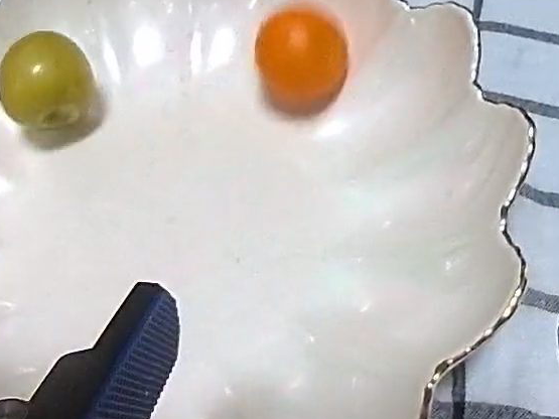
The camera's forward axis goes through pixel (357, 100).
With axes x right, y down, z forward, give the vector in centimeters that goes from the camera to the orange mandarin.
(-2.9, -2.7, 27.2)

